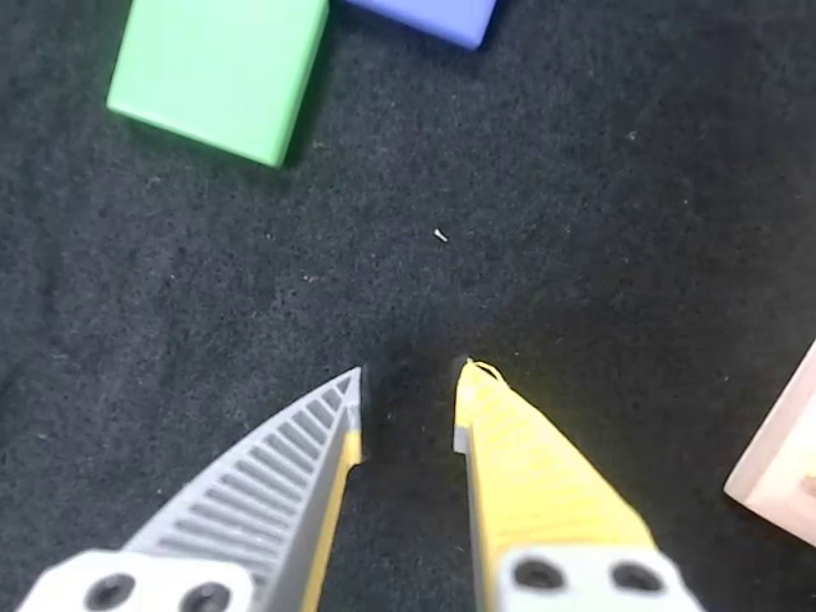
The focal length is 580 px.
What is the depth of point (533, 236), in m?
0.13
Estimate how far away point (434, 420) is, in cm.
13.7
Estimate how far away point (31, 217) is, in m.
0.13
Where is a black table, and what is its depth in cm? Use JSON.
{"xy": [612, 191], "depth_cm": 13.4}
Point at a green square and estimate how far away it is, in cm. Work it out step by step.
Location: (218, 69)
Endpoints: (125, 30), (307, 85)
Size in pixels = sqrt((307 - 125)**2 + (85 - 30)**2) = 190 px
True size ~ 3.7 cm
Depth = focal length * true size / size in pixels = 580 * 3.7 / 190 = 11.3 cm
